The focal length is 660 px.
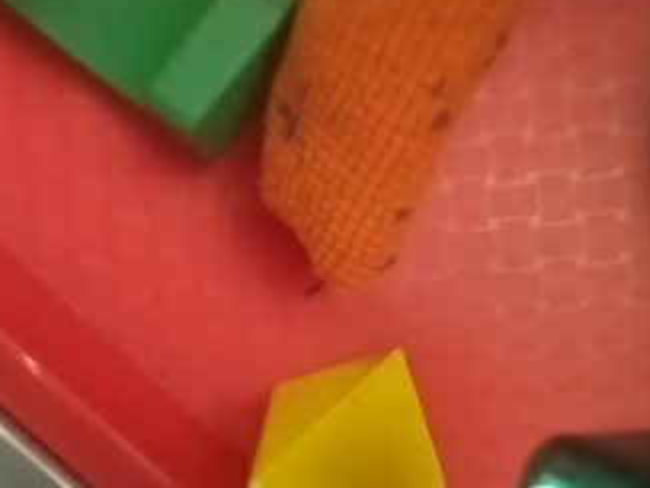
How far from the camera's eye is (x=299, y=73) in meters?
0.094

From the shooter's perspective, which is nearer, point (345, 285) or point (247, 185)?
point (345, 285)

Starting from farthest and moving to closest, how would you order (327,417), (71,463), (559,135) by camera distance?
(559,135), (71,463), (327,417)

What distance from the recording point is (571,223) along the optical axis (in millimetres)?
128

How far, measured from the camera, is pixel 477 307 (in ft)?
0.412

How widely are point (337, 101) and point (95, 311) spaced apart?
0.213 ft

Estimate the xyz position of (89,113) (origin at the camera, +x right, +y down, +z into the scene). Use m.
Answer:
(-0.045, -0.025, 0.126)

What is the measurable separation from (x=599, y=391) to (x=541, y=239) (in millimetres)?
31

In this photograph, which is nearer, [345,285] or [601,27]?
[345,285]

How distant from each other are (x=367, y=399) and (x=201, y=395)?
0.038 metres

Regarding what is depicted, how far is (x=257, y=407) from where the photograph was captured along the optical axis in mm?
123

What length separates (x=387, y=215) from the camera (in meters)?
0.091

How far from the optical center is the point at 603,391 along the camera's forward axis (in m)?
0.125

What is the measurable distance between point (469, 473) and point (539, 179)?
2.24 inches

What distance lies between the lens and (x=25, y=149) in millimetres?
125

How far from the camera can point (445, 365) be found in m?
0.124

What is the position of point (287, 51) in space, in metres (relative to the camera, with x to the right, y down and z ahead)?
(-0.005, -0.028, 0.098)

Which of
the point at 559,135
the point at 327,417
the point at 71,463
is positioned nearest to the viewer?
the point at 327,417

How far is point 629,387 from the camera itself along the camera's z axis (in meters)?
0.125

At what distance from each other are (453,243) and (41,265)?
79mm

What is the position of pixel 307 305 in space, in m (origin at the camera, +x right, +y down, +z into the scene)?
(-0.003, 0.011, 0.124)

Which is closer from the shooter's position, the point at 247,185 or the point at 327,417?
the point at 327,417

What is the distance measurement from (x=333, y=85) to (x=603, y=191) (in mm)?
65
